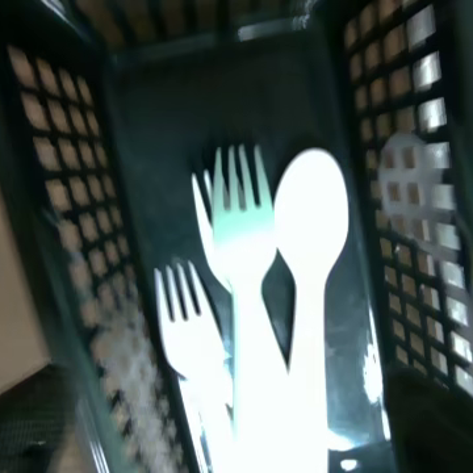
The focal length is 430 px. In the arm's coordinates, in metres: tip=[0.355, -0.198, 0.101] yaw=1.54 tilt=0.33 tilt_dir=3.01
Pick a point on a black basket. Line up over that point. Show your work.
Black basket: at (124, 84)
Going straight down, the gripper lands at: (215, 282)
Gap right in the image ~ -0.041 m
Gap up in the image ~ 0.087 m
Image right, in the arm's axes = (cos(yaw), sin(yaw)) = (cos(1.54), sin(1.54)) = (0.031, 1.000)
Image up, in the arm's axes = (-sin(yaw), cos(yaw)) = (-1.000, 0.031)
Move = gap right * image right + gap up * image up = -0.041 * (0.031, 1.000) + 0.087 * (-1.000, 0.031) = (-0.088, -0.038) m
Goal = tip + move = (0.355, -0.198) + (-0.088, -0.038) = (0.267, -0.236) m
Distance to move = sqrt((-0.088)**2 + (-0.038)**2) = 0.096 m
Lined up already (within 0.02 m)? 0.096 >= 0.02, so no
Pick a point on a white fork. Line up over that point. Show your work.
White fork: at (243, 218)
Going straight down, the gripper lands at: (215, 282)
Gap right in the image ~ 0.012 m
Gap up in the image ~ 0.029 m
Image right, in the arm's axes = (cos(yaw), sin(yaw)) = (cos(1.54), sin(1.54)) = (0.031, 1.000)
Image up, in the arm's axes = (-sin(yaw), cos(yaw)) = (-1.000, 0.031)
Move = gap right * image right + gap up * image up = 0.012 * (0.031, 1.000) + 0.029 * (-1.000, 0.031) = (-0.029, 0.013) m
Goal = tip + move = (0.355, -0.198) + (-0.029, 0.013) = (0.326, -0.185) m
Distance to move = sqrt((-0.029)**2 + 0.013**2) = 0.032 m
Lined up already (within 0.02 m)? 0.032 >= 0.02, so no
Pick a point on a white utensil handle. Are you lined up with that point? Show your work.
White utensil handle: at (308, 376)
Going straight down, the gripper lands at: (215, 282)
Gap right in the image ~ 0.042 m
Gap up in the image ~ -0.044 m
Image right, in the arm's axes = (cos(yaw), sin(yaw)) = (cos(1.54), sin(1.54)) = (0.031, 1.000)
Image up, in the arm's axes = (-sin(yaw), cos(yaw)) = (-1.000, 0.031)
Move = gap right * image right + gap up * image up = 0.042 * (0.031, 1.000) + (-0.044) * (-1.000, 0.031) = (0.045, 0.041) m
Goal = tip + move = (0.355, -0.198) + (0.045, 0.041) = (0.400, -0.157) m
Distance to move = sqrt(0.045**2 + 0.041**2) = 0.061 m
Lined up (within 0.02 m)? 0.061 >= 0.02, so no
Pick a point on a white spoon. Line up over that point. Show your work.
White spoon: at (310, 199)
Going straight down, the gripper lands at: (215, 282)
Gap right in the image ~ 0.041 m
Gap up in the image ~ 0.038 m
Image right, in the arm's axes = (cos(yaw), sin(yaw)) = (cos(1.54), sin(1.54)) = (0.031, 1.000)
Image up, in the arm's axes = (-sin(yaw), cos(yaw)) = (-1.000, 0.031)
Move = gap right * image right + gap up * image up = 0.041 * (0.031, 1.000) + 0.038 * (-1.000, 0.031) = (-0.037, 0.042) m
Goal = tip + move = (0.355, -0.198) + (-0.037, 0.042) = (0.318, -0.156) m
Distance to move = sqrt((-0.037)**2 + 0.042**2) = 0.056 m
Lined up already (within 0.02 m)? 0.056 >= 0.02, so no
